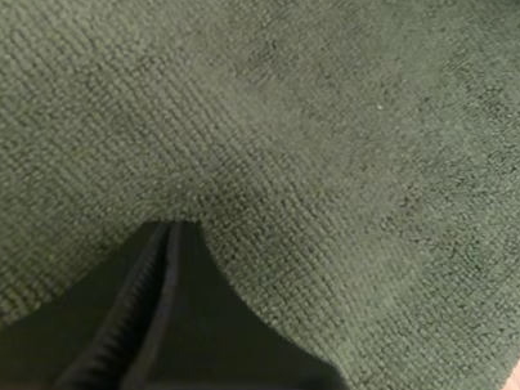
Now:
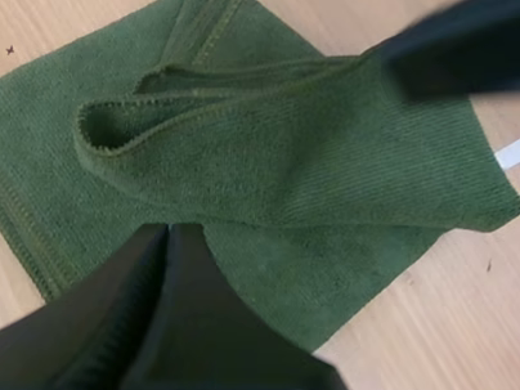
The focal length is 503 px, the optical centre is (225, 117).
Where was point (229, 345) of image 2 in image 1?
on the gripper
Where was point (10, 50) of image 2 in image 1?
out of view
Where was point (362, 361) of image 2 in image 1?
out of view
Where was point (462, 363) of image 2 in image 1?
out of view
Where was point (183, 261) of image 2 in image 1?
on the gripper
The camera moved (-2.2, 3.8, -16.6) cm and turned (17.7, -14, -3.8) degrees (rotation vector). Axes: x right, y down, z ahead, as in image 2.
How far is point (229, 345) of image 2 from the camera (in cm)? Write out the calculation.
Same point in image 1: it moves with the camera, so can't triangulate
Estimated depth ≈ 6.2 cm
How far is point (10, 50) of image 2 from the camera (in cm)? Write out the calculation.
Same point in image 1: out of view, so can't triangulate
Estimated depth ≈ 28.1 cm
